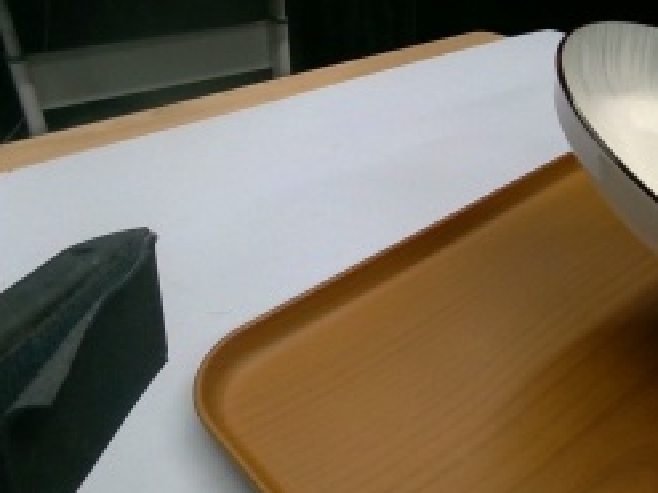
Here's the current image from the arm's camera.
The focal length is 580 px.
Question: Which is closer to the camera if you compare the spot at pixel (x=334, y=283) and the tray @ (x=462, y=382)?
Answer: The tray @ (x=462, y=382).

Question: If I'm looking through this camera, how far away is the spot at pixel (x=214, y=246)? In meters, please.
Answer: 0.312 m.

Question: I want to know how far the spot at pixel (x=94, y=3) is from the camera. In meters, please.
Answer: 1.608 m.

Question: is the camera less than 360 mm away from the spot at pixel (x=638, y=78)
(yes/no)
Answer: Yes.

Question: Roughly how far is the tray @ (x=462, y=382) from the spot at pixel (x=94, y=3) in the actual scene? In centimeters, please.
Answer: 170.1 cm.

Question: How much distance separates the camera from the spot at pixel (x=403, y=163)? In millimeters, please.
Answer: 387 mm.

